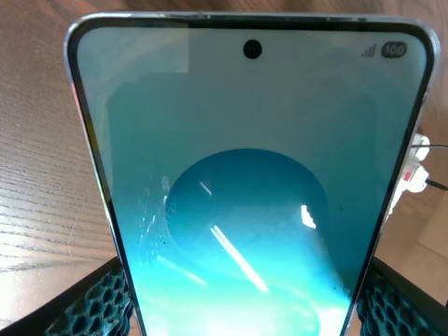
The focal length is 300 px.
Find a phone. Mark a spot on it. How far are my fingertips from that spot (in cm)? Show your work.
Where the fingertips would meet: pixel (238, 276), depth ≈ 9.5 cm
Phone: pixel (250, 108), depth ≈ 6.1 cm
Forward = object depth - fingertip depth = 6.1 - 9.5 = -3.4 cm
Right of the fingertips ≈ 0.3 cm
Down from the fingertips ≈ -4.6 cm
Straight-line distance = √(forward² + right² + down²) = √((-3.4)² + 0.3² + (-4.6)²) = 5.7 cm
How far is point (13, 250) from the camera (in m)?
0.234
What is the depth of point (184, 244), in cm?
7.9
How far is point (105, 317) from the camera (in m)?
0.083
